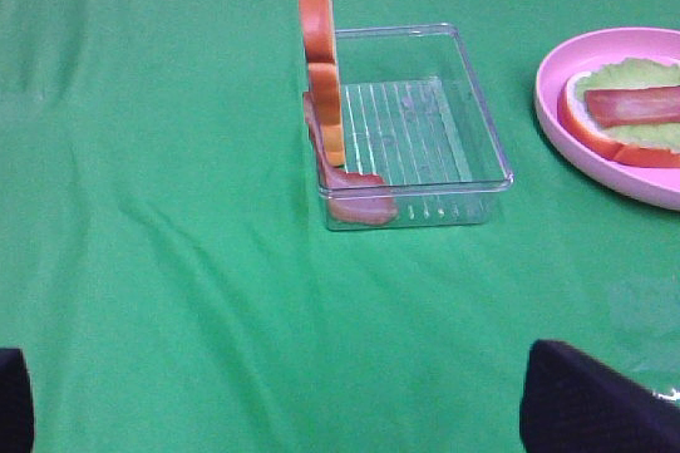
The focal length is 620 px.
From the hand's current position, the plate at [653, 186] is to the right.
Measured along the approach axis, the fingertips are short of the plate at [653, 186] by 31.0 centimetres.
